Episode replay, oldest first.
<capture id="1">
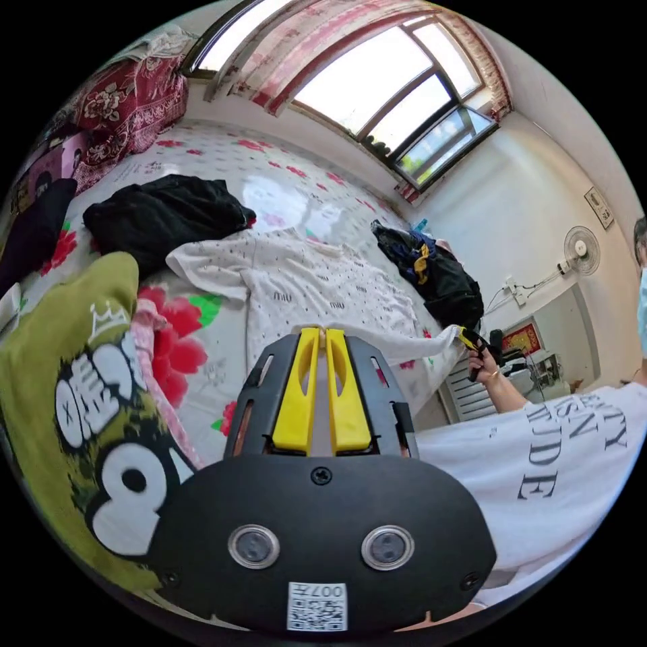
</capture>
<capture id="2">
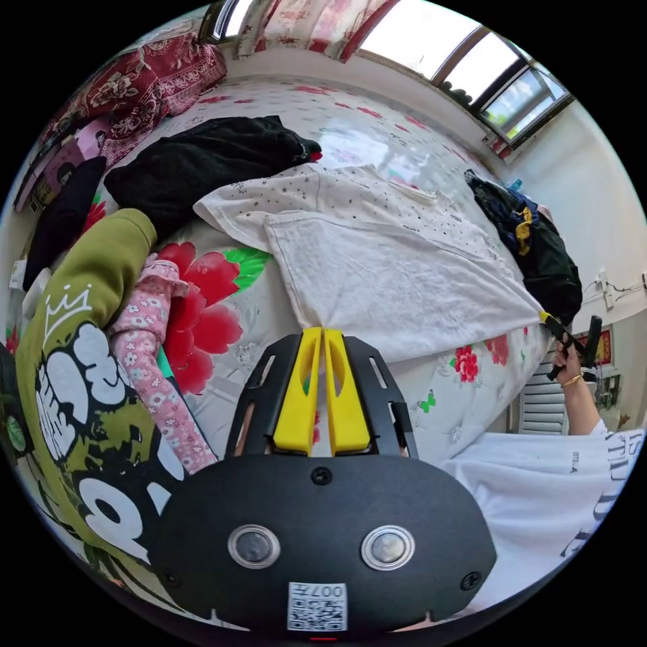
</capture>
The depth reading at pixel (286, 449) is 2.4 in.
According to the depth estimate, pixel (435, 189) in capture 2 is 20.6 in from the camera.
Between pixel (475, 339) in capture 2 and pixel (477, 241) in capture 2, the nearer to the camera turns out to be pixel (475, 339) in capture 2.
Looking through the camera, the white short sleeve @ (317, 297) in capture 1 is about 22.4 in away.
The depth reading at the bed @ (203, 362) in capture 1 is 12.2 in.
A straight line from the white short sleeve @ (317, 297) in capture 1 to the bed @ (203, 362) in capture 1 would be 14.5 in long.
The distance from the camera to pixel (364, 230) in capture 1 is 44.5 in.
